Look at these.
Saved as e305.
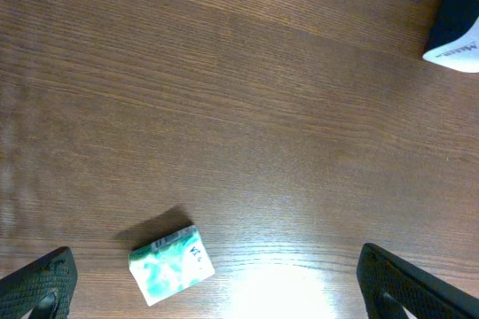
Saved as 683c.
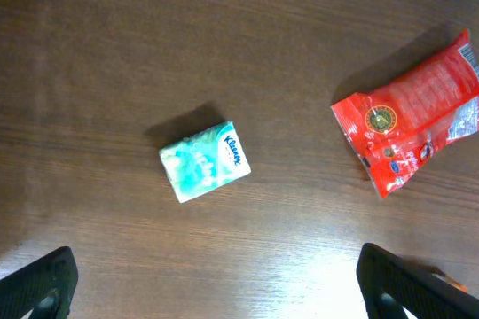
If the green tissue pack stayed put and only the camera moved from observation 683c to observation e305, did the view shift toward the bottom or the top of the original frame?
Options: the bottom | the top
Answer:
the top
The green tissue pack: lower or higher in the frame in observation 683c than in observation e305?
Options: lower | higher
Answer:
higher
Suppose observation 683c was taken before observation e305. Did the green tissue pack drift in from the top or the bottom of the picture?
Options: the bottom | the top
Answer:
the top
